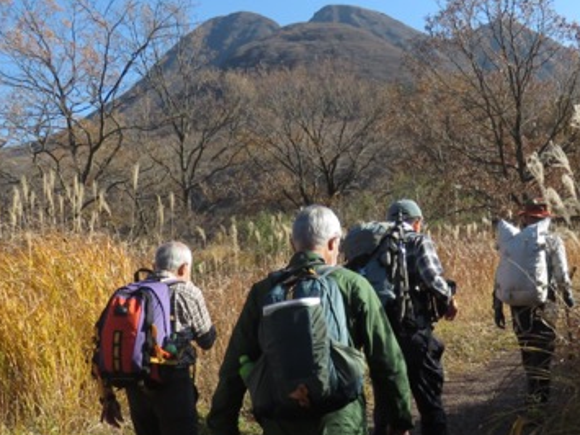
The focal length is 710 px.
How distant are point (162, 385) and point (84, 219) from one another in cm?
509

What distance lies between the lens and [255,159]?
1371 inches

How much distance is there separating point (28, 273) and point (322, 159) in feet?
86.0

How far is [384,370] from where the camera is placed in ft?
10.4

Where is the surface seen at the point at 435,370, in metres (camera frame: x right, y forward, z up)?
(0.91, 4.29, -0.95)

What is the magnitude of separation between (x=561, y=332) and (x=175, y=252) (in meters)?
2.38

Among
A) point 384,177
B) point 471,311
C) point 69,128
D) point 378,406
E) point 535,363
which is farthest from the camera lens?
point 384,177

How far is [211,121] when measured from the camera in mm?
34403

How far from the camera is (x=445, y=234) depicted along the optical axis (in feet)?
45.9

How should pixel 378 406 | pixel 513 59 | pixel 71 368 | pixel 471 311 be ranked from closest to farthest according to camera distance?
1. pixel 378 406
2. pixel 71 368
3. pixel 471 311
4. pixel 513 59

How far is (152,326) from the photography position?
4.16 meters

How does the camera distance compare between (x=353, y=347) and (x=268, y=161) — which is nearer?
(x=353, y=347)

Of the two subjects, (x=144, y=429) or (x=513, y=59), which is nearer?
(x=144, y=429)

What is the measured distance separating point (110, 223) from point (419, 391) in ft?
20.5

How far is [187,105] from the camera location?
33896 millimetres

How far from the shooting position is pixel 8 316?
6.11 m

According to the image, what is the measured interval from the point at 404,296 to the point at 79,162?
91.0 ft

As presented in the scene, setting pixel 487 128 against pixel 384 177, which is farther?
pixel 384 177

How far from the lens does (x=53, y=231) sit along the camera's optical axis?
300 inches

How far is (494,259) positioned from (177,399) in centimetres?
876

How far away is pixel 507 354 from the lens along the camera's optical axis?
8.66m

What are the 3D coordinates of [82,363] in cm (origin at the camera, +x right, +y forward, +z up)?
(-180, 650, -130)

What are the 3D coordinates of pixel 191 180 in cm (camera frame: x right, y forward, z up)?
(-449, 3485, 167)
